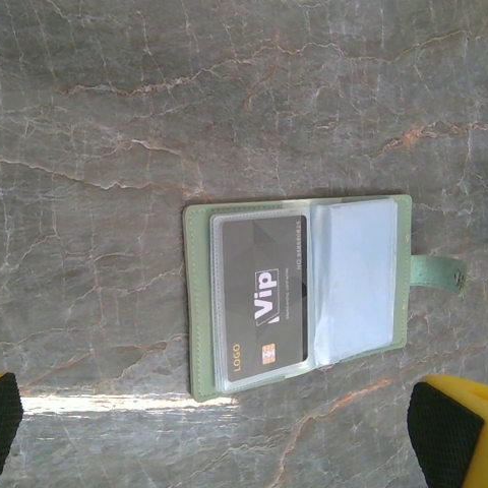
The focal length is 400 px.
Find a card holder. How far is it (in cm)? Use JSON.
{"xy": [200, 305], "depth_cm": 20.9}
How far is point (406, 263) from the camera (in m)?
0.265
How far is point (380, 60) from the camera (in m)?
0.244
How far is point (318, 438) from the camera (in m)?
0.259
